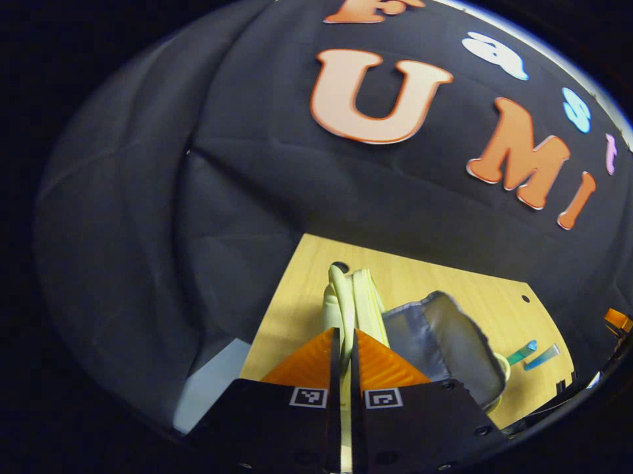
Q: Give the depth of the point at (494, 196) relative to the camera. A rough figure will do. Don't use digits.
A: forty-five centimetres
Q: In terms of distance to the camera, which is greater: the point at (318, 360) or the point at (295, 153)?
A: the point at (295, 153)
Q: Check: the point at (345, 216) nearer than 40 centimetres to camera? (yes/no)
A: no
